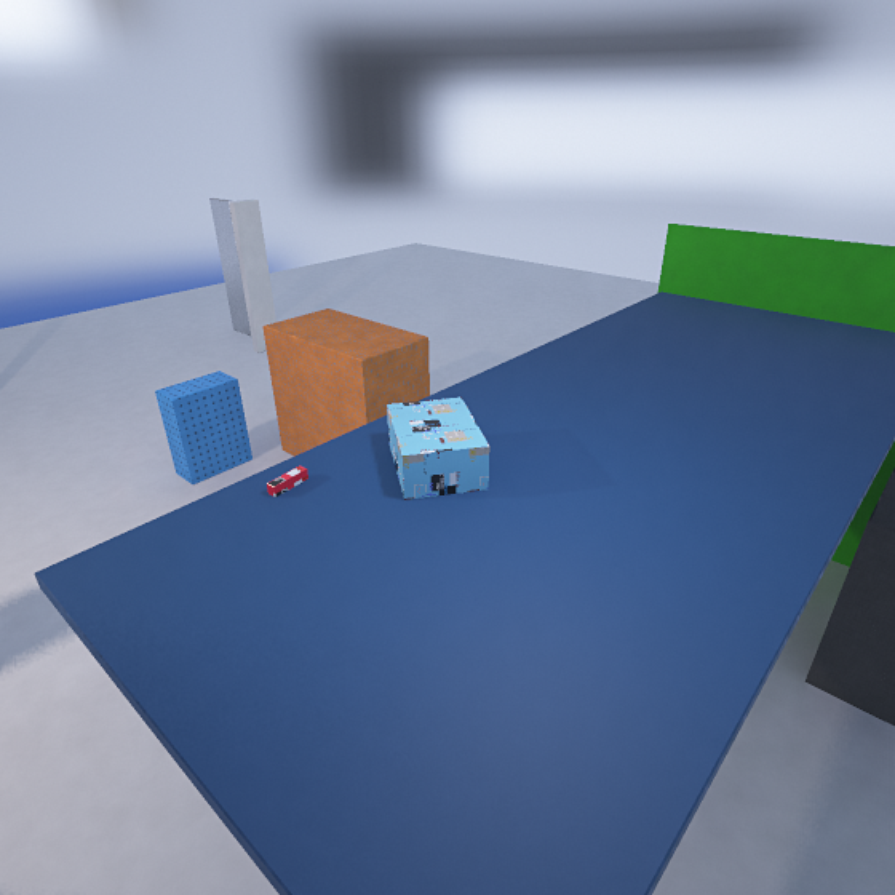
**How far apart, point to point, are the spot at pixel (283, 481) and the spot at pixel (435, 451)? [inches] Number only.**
10.0

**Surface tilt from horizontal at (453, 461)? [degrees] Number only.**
90

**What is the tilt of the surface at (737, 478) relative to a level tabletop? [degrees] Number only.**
0

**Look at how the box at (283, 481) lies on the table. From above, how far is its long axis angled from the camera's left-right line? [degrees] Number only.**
54

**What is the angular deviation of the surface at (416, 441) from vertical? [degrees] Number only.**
90

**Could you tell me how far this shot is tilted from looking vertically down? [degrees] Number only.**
61

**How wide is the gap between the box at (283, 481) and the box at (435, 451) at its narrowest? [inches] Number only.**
5.8

